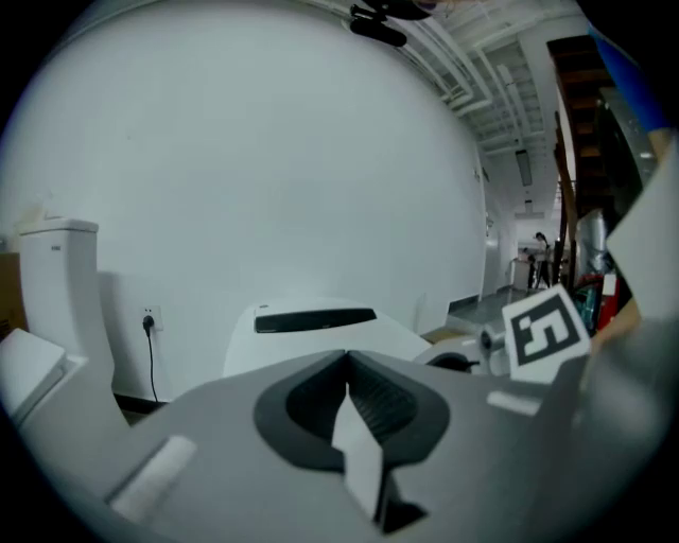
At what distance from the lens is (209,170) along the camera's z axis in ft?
1.20

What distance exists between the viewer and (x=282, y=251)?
0.51 m

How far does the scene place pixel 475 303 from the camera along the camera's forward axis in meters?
1.44

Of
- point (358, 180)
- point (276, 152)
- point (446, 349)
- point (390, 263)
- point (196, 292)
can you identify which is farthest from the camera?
point (390, 263)

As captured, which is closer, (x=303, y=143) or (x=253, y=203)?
(x=253, y=203)

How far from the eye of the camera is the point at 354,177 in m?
0.62

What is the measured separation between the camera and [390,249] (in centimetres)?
74.8

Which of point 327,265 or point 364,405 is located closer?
point 364,405

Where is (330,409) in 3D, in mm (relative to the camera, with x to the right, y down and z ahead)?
(-8, 85, 79)

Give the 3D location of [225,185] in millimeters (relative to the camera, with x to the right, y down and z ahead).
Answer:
(-369, -268, 399)

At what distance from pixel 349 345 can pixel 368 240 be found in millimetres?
488

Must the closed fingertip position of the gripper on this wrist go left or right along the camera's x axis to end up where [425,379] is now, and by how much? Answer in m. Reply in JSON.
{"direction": "right", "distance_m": 0.027}

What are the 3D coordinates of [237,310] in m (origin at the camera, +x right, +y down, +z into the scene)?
(-0.341, 0.128, 0.451)

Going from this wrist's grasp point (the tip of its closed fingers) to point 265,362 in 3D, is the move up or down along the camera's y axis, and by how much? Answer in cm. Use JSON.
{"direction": "down", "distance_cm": 8.4}

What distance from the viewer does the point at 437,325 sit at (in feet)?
3.44

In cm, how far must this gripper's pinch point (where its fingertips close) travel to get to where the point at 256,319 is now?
26.2

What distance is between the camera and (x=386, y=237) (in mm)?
730

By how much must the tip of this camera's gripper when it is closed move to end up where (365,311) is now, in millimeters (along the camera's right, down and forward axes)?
(50, 54, 302)

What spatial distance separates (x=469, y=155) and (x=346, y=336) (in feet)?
7.71

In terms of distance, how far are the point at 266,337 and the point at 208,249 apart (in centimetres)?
35.2

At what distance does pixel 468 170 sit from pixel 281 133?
1.87 metres

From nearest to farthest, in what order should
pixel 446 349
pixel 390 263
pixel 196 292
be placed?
pixel 446 349, pixel 196 292, pixel 390 263

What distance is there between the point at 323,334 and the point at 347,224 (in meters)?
0.45

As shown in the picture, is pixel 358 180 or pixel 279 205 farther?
pixel 358 180

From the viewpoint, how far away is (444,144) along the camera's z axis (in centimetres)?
102.3

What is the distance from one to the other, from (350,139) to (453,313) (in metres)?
1.41

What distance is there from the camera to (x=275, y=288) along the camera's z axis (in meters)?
0.51
